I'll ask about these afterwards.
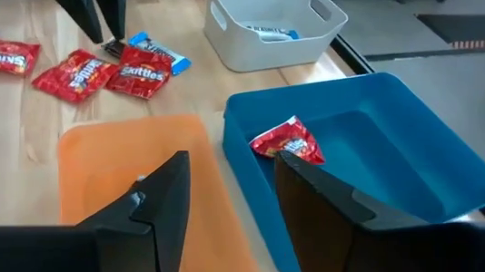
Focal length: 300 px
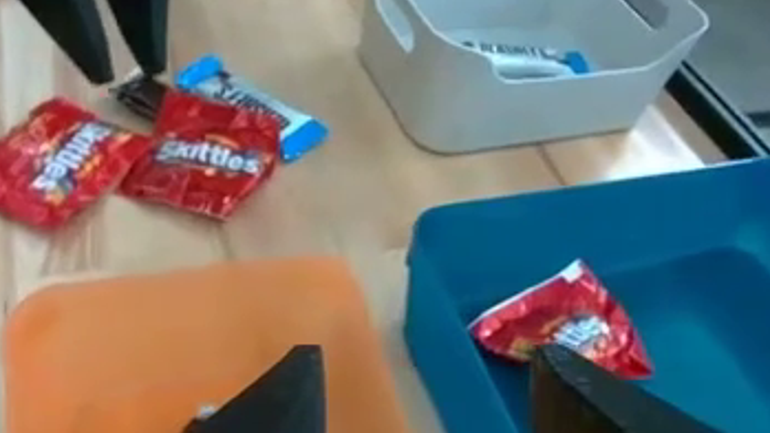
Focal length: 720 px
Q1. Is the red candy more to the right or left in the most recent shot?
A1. left

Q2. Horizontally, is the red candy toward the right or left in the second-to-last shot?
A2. left

